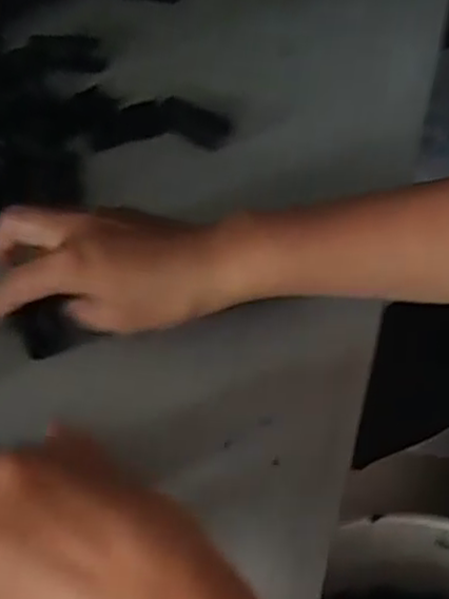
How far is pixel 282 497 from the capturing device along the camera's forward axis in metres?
0.371

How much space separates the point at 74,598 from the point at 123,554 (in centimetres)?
2.4

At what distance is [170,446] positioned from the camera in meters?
0.389

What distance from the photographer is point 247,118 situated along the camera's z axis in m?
0.540

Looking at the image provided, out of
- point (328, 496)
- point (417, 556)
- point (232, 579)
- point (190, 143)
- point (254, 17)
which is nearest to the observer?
point (232, 579)

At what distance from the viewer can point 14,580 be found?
284mm

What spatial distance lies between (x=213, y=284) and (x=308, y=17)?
42.9 cm

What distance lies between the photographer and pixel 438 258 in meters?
0.376

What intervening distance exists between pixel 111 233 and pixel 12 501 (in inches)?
6.12

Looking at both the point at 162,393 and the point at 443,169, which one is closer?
the point at 162,393

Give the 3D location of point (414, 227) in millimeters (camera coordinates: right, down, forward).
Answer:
(96, -36, 373)

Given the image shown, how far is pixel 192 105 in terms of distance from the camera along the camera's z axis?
0.538m

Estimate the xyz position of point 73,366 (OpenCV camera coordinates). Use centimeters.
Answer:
(-8.1, 3.6, 41.8)

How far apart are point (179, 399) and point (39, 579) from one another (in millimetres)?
135

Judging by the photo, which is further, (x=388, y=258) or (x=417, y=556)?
(x=417, y=556)

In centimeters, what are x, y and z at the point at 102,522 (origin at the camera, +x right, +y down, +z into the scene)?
(-4.4, 8.1, 27.8)

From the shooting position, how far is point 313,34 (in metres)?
0.737

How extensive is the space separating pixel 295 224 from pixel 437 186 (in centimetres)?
7.5

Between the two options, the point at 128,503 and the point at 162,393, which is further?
the point at 162,393

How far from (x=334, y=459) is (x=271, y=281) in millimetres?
96

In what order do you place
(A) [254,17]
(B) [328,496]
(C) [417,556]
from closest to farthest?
(B) [328,496] → (C) [417,556] → (A) [254,17]

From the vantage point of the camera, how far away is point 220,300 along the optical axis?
0.395 meters

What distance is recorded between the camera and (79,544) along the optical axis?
27.7 cm
